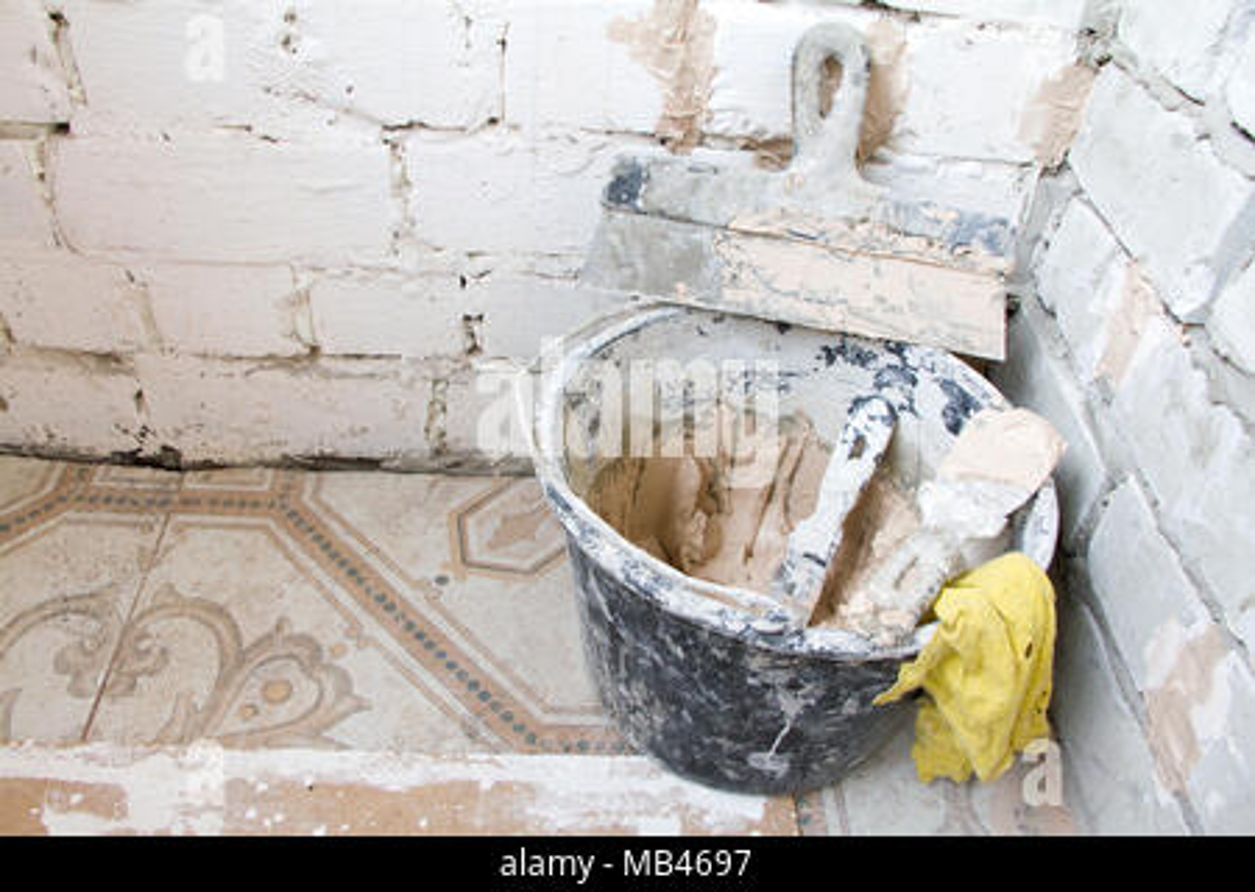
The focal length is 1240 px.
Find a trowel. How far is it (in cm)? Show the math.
Pixel: (807, 229)
Endpoints: (606, 196), (1008, 268)
Span in pixels = sqrt((1008 - 606)^2 + (268 - 196)^2) = 408 px
Physical span: about 28.0 cm
Depth = focal length * physical span / span in pixels = 1240 * 28.0 / 408 = 85.1 cm
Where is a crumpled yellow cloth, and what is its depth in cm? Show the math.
Pixel: (983, 673)
Endpoints: (952, 779), (1019, 556)
Span in pixels = sqrt((1019 - 952)^2 + (779 - 556)^2) = 233 px
Physical span: about 13.5 cm
Depth = focal length * physical span / span in pixels = 1240 * 13.5 / 233 = 71.8 cm
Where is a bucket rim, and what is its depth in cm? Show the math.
Pixel: (665, 575)
Endpoints: (525, 425), (1044, 564)
Span in pixels = sqrt((1044 - 525)^2 + (564 - 425)^2) = 537 px
Physical span: about 30.4 cm
Depth = focal length * physical span / span in pixels = 1240 * 30.4 / 537 = 70.2 cm
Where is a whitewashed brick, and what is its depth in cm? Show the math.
Pixel: (224, 199)
Endpoints: (54, 190), (394, 210)
Span in pixels = sqrt((394 - 54)^2 + (210 - 190)^2) = 341 px
Physical span: about 25.6 cm
Depth = focal length * physical span / span in pixels = 1240 * 25.6 / 341 = 93.1 cm
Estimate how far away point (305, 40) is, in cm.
86.3
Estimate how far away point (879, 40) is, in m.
0.849
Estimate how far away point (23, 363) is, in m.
1.027
